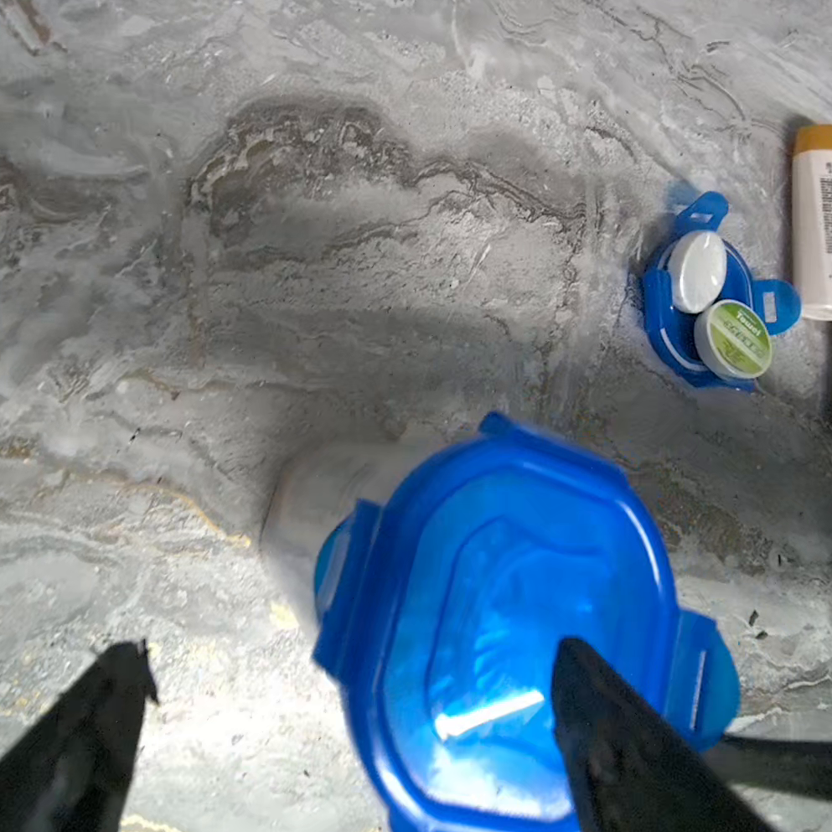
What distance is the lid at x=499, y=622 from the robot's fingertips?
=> 4.0cm
